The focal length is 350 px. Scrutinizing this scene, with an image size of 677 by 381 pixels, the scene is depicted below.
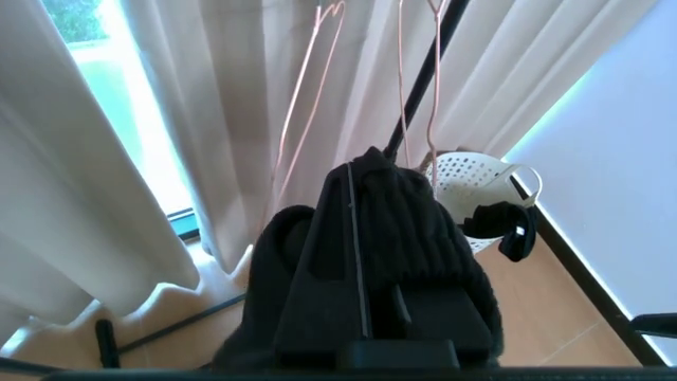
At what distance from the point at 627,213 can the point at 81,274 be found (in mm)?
1726

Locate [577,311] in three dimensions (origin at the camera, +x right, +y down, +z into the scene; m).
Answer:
(1.007, 0.503, 1.427)

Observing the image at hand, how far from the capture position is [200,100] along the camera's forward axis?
0.605 meters

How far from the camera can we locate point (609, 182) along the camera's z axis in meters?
1.255

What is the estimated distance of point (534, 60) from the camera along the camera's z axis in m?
1.024

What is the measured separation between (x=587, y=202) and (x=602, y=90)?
1.422ft

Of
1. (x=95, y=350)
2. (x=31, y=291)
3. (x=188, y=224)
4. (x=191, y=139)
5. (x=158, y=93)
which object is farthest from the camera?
(x=188, y=224)

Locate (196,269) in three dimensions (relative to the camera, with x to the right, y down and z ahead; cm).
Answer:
(-47.6, 26.8, 118.1)

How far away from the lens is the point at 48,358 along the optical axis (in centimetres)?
107.1

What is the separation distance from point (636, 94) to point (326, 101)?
1056 mm

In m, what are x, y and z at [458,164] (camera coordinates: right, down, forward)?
(0.501, -0.108, 1.407)

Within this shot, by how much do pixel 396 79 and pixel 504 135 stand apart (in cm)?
82.6

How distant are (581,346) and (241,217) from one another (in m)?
1.399

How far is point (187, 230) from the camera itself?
4.268 feet

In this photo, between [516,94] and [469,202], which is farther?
[469,202]

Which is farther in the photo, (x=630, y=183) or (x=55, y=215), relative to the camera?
(x=630, y=183)

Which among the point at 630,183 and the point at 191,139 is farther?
the point at 630,183

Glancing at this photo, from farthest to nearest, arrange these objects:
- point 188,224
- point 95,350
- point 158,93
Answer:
point 188,224
point 95,350
point 158,93

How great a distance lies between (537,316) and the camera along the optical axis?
138.7 cm

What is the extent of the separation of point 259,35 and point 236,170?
417mm

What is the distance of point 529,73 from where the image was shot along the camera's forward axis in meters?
1.073

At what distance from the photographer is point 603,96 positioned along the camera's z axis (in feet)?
3.919

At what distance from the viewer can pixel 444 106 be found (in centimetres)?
103.0
